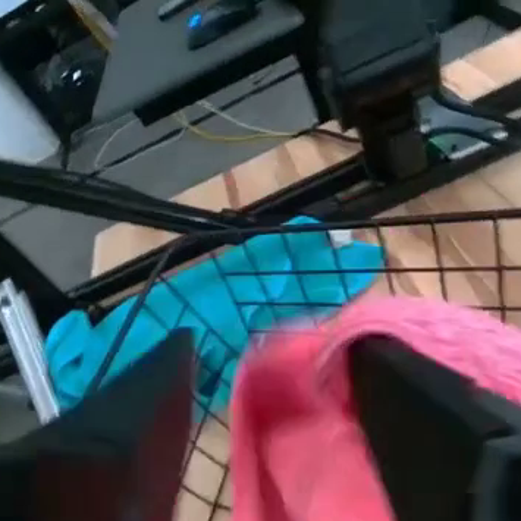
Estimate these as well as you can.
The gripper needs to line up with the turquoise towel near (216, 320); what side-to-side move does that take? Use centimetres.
2.3 to the left
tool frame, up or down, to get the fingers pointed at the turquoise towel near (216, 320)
down
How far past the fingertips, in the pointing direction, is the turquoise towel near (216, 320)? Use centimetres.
27.1
